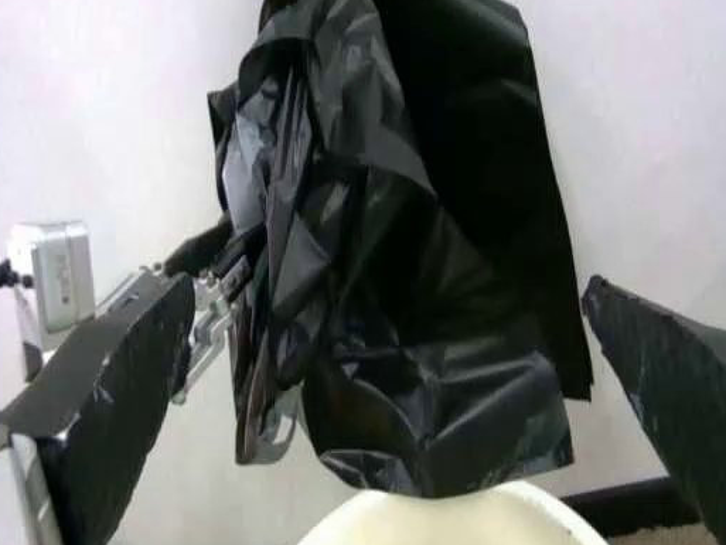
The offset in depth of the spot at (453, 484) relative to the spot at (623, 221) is -0.11 m.
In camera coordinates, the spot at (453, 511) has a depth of 0.34 m.
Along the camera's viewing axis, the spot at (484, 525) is 0.33 m out.
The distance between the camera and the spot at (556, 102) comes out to 0.42 m.
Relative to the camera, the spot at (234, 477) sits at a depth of 0.61 m.
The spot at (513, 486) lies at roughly 0.32 m from the camera.
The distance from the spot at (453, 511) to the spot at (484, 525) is 0.02 m.
